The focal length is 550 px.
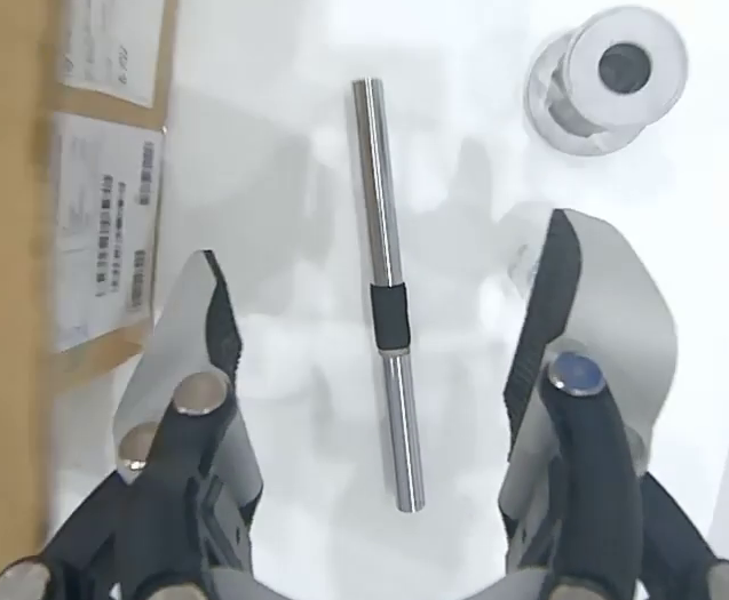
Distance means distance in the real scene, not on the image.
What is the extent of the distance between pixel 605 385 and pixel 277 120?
23.5 cm

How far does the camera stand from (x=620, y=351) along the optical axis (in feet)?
0.294

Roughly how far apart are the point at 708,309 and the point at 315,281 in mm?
200

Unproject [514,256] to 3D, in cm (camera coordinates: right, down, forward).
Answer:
(7.4, -1.8, 27.6)

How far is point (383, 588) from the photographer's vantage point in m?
0.335

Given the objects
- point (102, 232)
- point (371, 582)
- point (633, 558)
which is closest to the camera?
point (633, 558)

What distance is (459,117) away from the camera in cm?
26.3

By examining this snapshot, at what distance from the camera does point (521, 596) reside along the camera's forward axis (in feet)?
0.209

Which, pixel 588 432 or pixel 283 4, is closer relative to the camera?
pixel 588 432

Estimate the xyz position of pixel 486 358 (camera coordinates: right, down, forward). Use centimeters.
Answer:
(6.2, 3.4, 29.3)

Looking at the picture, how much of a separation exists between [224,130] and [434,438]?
0.646ft

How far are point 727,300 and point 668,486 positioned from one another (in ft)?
0.336

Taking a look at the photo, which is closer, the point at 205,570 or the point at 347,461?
the point at 205,570

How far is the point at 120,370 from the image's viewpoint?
0.334 meters

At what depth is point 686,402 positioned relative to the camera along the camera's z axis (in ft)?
0.915

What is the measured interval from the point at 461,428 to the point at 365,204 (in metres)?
0.129

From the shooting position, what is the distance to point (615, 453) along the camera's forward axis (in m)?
0.077

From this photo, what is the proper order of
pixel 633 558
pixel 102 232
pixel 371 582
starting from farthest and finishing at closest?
pixel 371 582 > pixel 102 232 > pixel 633 558

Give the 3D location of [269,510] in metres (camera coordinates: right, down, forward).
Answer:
(-0.054, 0.121, 0.336)

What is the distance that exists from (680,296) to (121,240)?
270 millimetres

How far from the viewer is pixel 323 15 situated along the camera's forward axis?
0.262 meters

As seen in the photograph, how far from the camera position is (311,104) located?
10.81 inches
